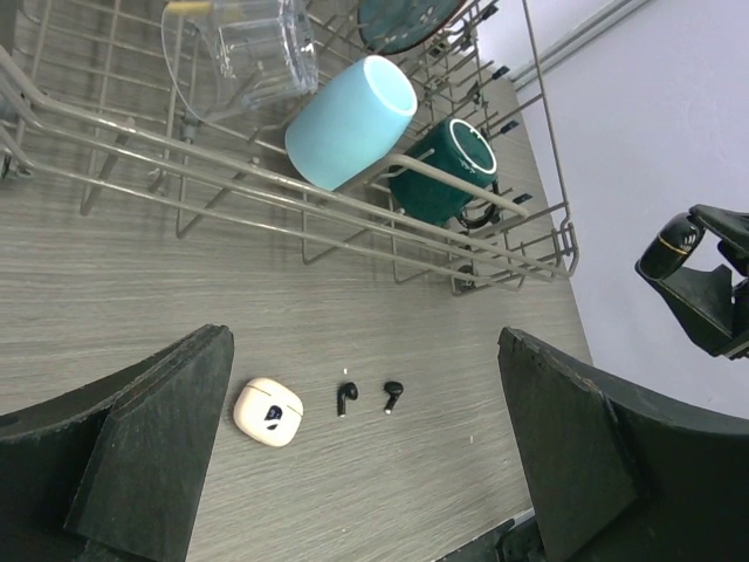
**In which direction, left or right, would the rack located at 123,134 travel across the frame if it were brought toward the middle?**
right

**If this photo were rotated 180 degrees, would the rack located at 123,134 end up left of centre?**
no

